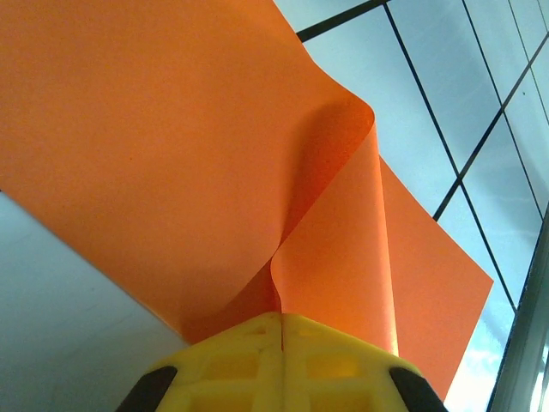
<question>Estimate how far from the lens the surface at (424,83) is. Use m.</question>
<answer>0.174 m</answer>
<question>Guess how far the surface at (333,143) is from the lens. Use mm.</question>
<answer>117 mm</answer>
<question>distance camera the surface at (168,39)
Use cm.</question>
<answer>9.0 cm</answer>
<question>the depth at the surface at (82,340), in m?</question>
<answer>0.070 m</answer>
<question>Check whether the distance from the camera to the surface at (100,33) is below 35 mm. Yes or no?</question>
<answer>no</answer>
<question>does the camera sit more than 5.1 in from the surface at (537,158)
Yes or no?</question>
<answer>yes</answer>
